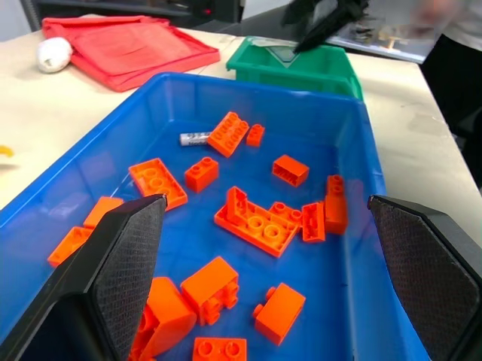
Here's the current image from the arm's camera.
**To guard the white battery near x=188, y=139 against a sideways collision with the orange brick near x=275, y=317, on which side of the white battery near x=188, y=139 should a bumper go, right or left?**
right

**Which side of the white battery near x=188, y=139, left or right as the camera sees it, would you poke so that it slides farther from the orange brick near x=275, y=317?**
right

